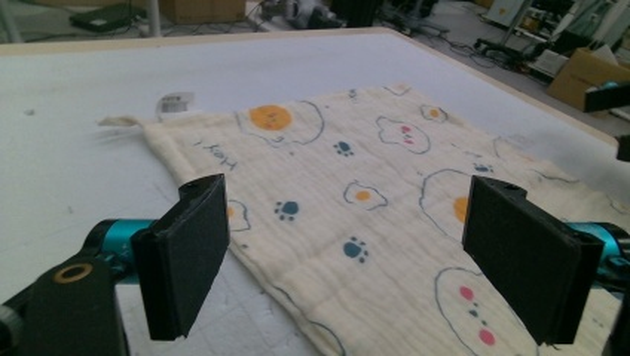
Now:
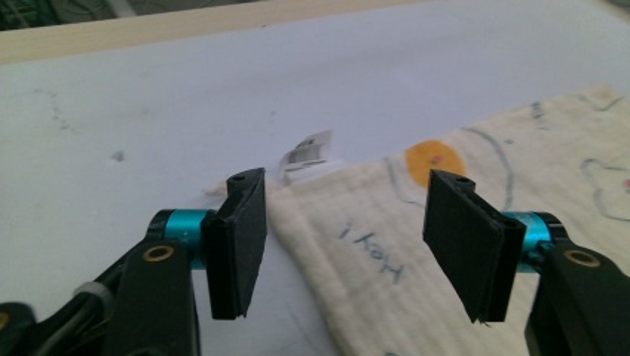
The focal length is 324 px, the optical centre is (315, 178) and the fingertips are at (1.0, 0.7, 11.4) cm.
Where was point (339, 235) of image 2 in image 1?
[193, 144]
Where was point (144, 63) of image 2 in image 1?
[56, 64]
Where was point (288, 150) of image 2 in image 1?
[160, 100]
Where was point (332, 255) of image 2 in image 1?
[186, 154]
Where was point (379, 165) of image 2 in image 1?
[229, 114]
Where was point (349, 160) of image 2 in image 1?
[207, 110]
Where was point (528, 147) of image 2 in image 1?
[340, 110]
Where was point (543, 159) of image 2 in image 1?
[349, 116]
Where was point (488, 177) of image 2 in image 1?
[307, 123]
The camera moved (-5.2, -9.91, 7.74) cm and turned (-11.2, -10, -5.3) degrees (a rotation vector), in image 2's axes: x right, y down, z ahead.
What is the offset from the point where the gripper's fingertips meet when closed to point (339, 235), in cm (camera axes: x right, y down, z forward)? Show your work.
In image 1: (193, 144)
Lens distortion: small
With the camera's turn undone = (193, 144) rotated by (11.2, 10, 5.3) degrees = (257, 72)
Disparity in y = 72 - 235 = -163 px
Pixels from centre = 72 - 178 = -106 px
Depth = (focal length × move down - pixels from centre × move ahead) / disparity = (324 × (-9.91) - (-106) × 7.74) / (-163) = (-3210.84 - (-820.44)) / (-163) = -2390.4 / (-163) = 14.7 cm
Right of the camera = (x - centre x) × depth / focal length = (339 - 315) × 14.7 / 324 = 1.1 cm
Down from the camera = (y - centre y) × depth / focal length = (235 - 178) × 14.7 / 324 = 2.6 cm
Offset = (right, down, depth) - fingertips = (1.1, 2.6, 14.7) - (1.0, 0.7, 11.4) = (0.1, 1.9, 3.3) cm
Between the fingers? no
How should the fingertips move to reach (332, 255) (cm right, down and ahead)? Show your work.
In image 1: (186, 154)
Lens distortion: small
With the camera's turn undone = (186, 154) rotated by (11.2, 10, 5.3) degrees = (250, 82)
Disparity in y = 82 - 255 = -173 px
Pixels from centre = 82 - 178 = -96 px
Depth = (focal length × move down - pixels from centre × move ahead) / disparity = (324 × (-9.91) - (-96) × 7.74) / (-173) = (-3210.84 - (-743.04)) / (-173) = -2467.8 / (-173) = 14.3 cm
Right of the camera = (x - centre x) × depth / focal length = (332 - 315) × 14.3 / 324 = 0.8 cm
Down from the camera = (y - centre y) × depth / focal length = (255 - 178) × 14.3 / 324 = 3.4 cm
Offset = (right, down, depth) - fingertips = (0.8, 3.4, 14.3) - (1.0, 0.7, 11.4) = (-0.2, 2.7, 2.9) cm
Between the fingers? no
